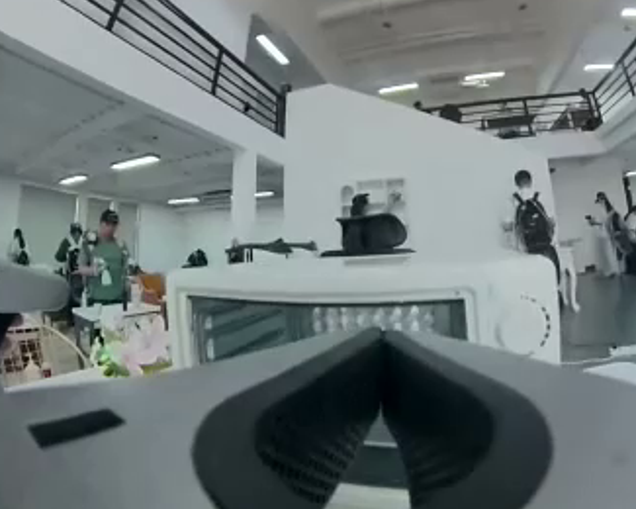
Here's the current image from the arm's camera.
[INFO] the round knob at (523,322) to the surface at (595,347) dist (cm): 290
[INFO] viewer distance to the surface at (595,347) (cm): 192
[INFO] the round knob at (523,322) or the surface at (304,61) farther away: surface at (304,61)
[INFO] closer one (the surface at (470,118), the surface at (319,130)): surface at (319,130)
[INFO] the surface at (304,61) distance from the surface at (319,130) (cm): 259
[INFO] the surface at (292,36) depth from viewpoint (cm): 500
